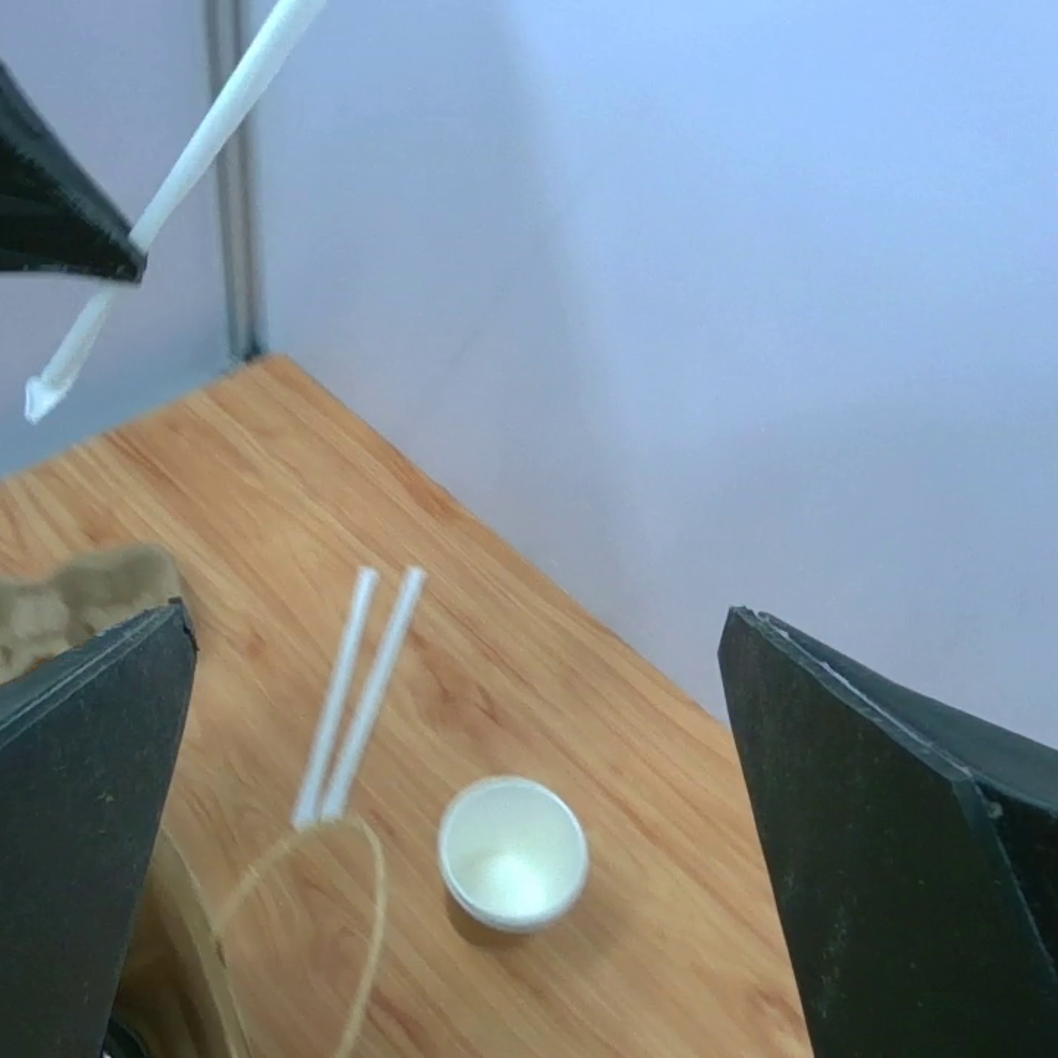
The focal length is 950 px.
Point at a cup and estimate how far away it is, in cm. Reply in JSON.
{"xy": [515, 850], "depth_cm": 56.9}
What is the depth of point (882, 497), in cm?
55.4
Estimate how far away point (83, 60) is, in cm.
72.8
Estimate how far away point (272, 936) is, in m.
0.618
